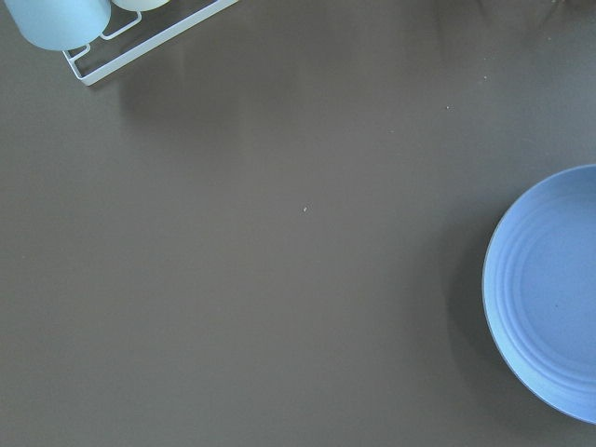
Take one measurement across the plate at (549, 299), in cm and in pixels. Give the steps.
True size: about 18.7 cm
Edges: (538, 182), (538, 397)
Apparent size = 397 - 182 = 215 px
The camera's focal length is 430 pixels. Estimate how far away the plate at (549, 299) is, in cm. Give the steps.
Distance from the camera = focal length * true size / apparent size = 430 * 18.7 / 215 = 37.4 cm
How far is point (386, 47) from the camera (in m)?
0.44
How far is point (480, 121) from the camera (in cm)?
42.5
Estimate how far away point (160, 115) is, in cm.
44.0
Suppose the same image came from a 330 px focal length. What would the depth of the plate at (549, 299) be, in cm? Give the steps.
Distance from the camera = focal length * true size / apparent size = 330 * 18.7 / 215 = 28.7 cm
